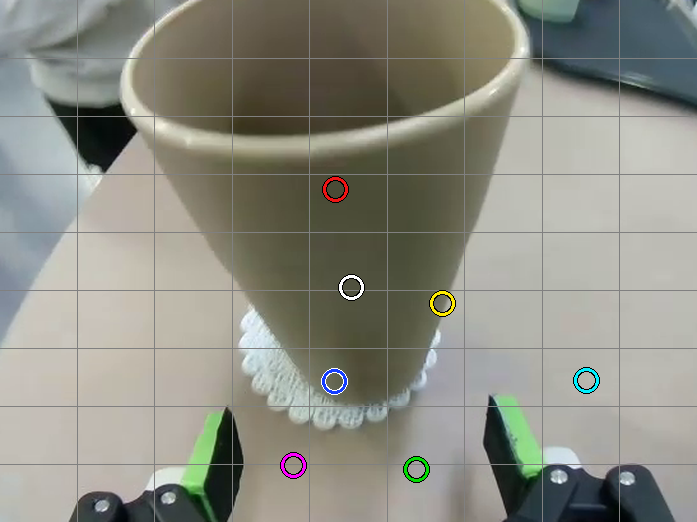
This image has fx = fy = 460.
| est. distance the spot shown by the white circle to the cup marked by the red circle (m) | 0.031 |
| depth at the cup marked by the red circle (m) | 0.076 |
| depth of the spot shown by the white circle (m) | 0.101 |
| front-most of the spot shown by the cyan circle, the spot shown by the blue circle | spot shown by the blue circle |
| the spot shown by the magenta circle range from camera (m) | 0.190 |
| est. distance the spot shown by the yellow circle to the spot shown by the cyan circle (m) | 0.114 |
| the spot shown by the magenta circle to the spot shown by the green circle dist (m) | 0.054 |
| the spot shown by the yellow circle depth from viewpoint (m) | 0.141 |
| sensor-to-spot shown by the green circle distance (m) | 0.186 |
